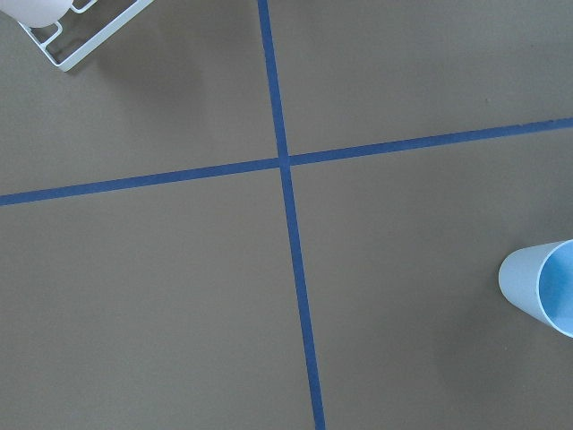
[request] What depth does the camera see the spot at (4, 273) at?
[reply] 16.1 inches
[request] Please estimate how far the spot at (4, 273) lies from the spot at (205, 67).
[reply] 11.2 inches
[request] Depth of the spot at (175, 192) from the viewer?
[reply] 16.0 inches
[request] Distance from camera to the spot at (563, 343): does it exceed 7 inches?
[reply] yes
